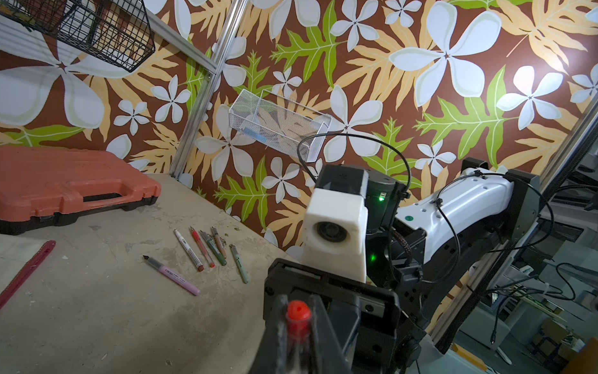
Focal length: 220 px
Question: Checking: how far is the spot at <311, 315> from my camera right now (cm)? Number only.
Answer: 7.9

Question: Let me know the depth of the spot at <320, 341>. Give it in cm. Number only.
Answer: 6.9

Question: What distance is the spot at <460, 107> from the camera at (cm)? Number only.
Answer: 59.9

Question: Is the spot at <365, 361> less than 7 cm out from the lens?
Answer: No

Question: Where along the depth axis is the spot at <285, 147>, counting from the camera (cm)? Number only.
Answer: 63.4

